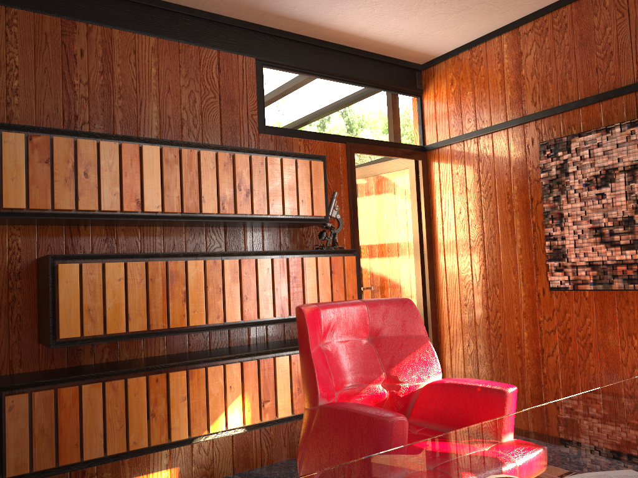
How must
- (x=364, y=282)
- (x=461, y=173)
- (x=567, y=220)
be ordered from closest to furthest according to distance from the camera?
(x=567, y=220) → (x=461, y=173) → (x=364, y=282)

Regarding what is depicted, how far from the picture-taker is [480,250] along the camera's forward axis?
3.67m

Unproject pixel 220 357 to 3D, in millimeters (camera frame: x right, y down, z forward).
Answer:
(-481, 582, 2708)

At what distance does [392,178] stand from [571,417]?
2.86 m

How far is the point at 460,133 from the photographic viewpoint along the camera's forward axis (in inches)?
150

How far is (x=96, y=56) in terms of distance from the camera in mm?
2773

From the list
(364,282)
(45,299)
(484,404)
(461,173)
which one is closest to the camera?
(484,404)

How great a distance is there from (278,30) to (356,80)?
2.14ft

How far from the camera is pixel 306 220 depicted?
10.0 feet

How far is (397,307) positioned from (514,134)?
1761mm

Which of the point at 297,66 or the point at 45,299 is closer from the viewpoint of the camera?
the point at 45,299

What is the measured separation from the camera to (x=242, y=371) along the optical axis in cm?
276

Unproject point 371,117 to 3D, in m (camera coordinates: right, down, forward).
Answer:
(0.36, -0.84, 3.82)

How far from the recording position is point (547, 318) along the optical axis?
327 centimetres

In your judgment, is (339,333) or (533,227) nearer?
(339,333)

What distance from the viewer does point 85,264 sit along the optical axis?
7.76ft

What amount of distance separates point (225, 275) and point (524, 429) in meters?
1.66

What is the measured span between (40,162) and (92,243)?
20.5 inches

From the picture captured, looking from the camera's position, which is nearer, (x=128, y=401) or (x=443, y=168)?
(x=128, y=401)

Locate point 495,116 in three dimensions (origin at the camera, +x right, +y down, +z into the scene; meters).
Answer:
(1.14, -0.79, 3.57)

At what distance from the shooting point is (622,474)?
107cm

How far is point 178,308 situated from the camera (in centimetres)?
259

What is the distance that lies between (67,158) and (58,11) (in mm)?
851
